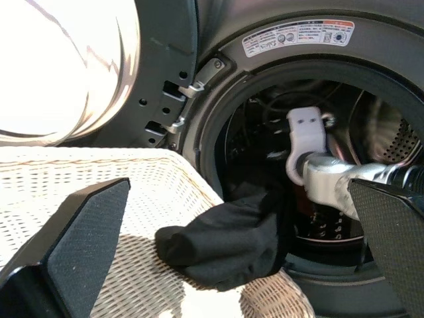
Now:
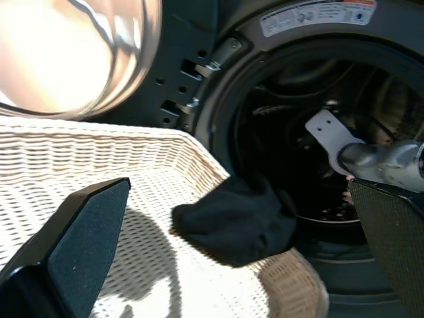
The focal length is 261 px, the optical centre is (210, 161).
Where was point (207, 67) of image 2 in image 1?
[190, 87]
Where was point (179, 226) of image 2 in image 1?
[163, 250]
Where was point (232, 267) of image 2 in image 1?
[218, 291]
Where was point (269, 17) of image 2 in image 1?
[251, 38]
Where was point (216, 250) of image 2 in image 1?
[202, 275]
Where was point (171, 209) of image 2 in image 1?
[156, 230]
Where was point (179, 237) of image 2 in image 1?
[162, 261]
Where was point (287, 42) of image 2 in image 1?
[269, 62]
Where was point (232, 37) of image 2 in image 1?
[215, 57]
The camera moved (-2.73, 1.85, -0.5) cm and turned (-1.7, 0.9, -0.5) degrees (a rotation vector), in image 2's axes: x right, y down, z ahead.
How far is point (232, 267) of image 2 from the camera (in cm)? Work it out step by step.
Match in image 1: (218, 291)
Lens distortion: small
Without the rotation = (218, 291) rotated by (1.7, -0.9, 0.5) degrees = (213, 281)
Parallax in x = 213 - 232 = -19 px
Pixels from centre = 213 - 210 = 3 px
Depth = (focal length * move right - pixels from centre * move ahead) / parallax = (261 * (-2.73) - 3 * (-0.5)) / (-19) = (-712.53 - (-1.5)) / (-19) = -711.03 / (-19) = 37.4 cm
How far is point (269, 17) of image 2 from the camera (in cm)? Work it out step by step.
Match in image 1: (251, 38)
Lens distortion: small
Without the rotation = (251, 38) rotated by (1.7, -0.9, 0.5) degrees = (248, 29)
Parallax in x = 248 - 269 = -21 px
Pixels from centre = 248 - 210 = 38 px
Depth = (focal length * move right - pixels from centre * move ahead) / parallax = (261 * (-2.73) - 38 * (-0.5)) / (-21) = (-712.53 - (-19)) / (-21) = -693.53 / (-21) = 33.0 cm
